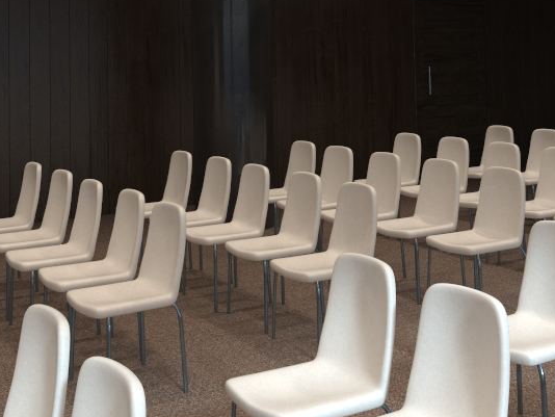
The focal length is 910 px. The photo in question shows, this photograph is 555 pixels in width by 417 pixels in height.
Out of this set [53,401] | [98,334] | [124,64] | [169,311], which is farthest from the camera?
[124,64]

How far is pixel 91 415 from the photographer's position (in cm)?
255

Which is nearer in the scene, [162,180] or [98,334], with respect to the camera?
[98,334]

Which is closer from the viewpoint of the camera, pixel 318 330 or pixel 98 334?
pixel 318 330

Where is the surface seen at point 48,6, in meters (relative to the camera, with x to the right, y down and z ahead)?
(-2.40, -2.07, 9.30)

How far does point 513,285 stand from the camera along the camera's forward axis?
6803mm

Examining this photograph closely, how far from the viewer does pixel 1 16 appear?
9068 mm

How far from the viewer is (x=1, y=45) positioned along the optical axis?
9.12 m

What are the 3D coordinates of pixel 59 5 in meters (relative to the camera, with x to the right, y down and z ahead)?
(-2.30, -2.09, 9.36)

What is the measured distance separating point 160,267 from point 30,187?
241 centimetres

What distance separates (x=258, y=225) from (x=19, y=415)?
3.48 m

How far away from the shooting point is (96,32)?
9.62 meters

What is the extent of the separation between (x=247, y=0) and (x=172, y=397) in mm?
4734

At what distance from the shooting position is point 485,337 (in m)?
3.07

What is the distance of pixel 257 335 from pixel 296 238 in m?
0.71

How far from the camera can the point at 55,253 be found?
5929 mm

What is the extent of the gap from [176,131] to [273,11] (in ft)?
6.21

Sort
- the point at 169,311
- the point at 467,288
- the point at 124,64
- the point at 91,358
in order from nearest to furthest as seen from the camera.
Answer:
the point at 91,358
the point at 467,288
the point at 169,311
the point at 124,64

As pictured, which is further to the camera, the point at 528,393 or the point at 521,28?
the point at 521,28

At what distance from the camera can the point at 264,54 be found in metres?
8.77

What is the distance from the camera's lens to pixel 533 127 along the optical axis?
43.5 feet

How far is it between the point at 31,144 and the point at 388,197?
4118 mm

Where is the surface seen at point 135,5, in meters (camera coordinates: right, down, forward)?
(-1.57, -2.19, 9.81)
